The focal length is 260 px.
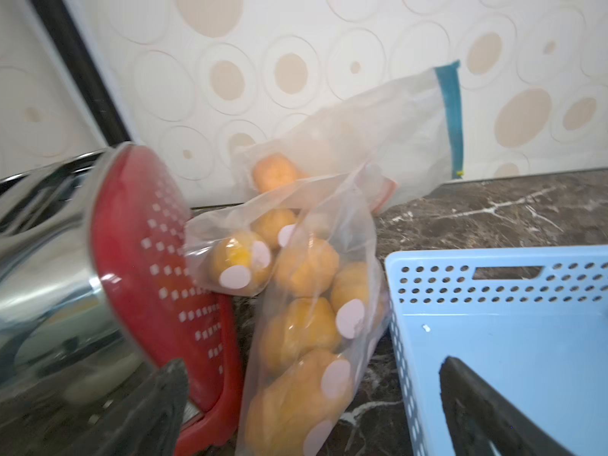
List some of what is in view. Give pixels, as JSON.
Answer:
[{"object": "potatoes", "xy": [307, 268]}]

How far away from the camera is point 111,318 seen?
14.1 centimetres

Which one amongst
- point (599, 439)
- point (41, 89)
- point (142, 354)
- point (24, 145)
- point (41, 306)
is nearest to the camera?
point (41, 306)

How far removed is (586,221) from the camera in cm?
38.7

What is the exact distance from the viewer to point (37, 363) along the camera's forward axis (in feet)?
0.45

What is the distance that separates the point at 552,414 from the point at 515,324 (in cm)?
8.2

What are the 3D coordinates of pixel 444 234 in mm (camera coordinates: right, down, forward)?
(224, 9, 400)

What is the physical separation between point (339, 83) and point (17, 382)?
0.49m

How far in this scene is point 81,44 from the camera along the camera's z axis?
40.1cm

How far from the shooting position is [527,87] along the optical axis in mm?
454

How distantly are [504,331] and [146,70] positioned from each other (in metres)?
0.62

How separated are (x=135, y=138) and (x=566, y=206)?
0.78m

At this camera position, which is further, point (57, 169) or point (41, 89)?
point (41, 89)

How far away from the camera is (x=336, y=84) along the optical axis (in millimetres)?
452

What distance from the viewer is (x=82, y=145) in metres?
0.43

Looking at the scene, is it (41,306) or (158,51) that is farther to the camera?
(158,51)

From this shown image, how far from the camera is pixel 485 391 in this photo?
0.07 metres

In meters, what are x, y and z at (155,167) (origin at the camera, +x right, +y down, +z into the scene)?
(-0.148, -0.057, 0.262)
